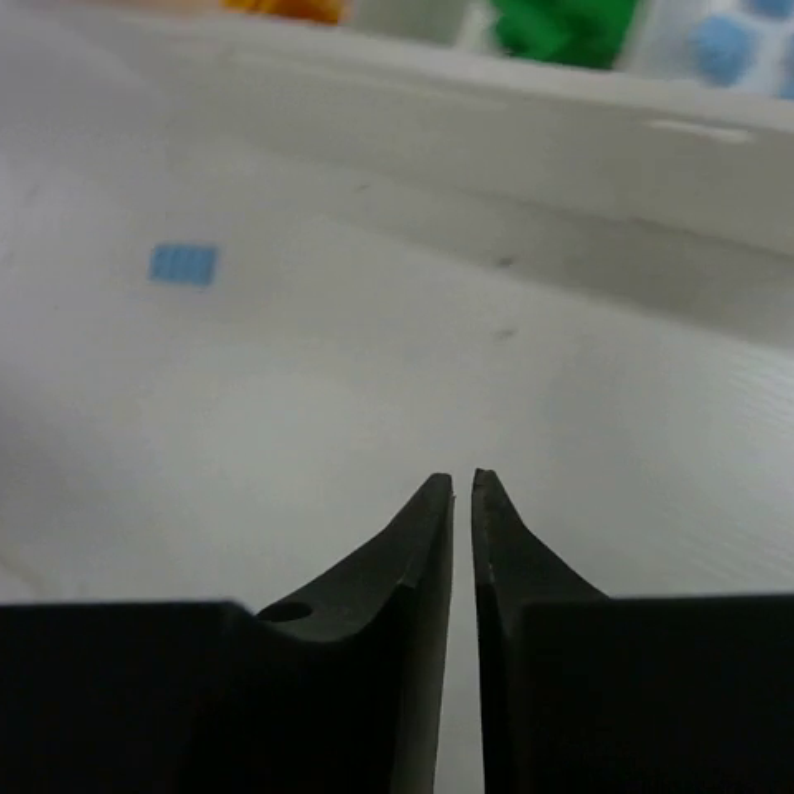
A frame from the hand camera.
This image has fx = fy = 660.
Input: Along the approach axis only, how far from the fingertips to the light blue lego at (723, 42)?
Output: Roughly 13.9 cm.
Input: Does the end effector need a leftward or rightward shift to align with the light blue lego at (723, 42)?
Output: Right.
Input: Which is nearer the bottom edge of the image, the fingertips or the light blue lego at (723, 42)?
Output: The fingertips.
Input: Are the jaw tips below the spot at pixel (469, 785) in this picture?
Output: No.
